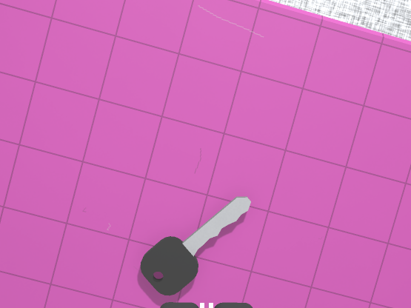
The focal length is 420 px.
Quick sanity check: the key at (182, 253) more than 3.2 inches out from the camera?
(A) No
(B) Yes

B

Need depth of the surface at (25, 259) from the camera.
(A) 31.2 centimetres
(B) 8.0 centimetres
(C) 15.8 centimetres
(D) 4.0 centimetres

C

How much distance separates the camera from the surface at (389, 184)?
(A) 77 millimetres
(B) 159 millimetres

B

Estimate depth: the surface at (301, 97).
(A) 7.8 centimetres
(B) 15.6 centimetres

B

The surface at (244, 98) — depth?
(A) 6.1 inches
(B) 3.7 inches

A

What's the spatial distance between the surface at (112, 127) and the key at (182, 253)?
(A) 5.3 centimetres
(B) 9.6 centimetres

A

